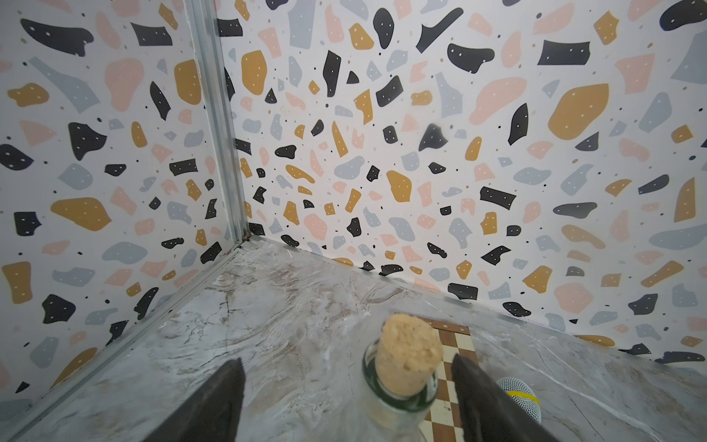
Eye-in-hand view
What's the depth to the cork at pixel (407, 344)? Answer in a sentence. The camera is 9 centimeters from the cork at pixel (407, 344).
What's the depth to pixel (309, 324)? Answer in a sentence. The camera is 41 centimeters from pixel (309, 324).
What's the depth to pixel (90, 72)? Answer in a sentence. The camera is 32 centimeters from pixel (90, 72).
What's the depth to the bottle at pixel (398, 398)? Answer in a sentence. The camera is 9 centimeters from the bottle at pixel (398, 398).
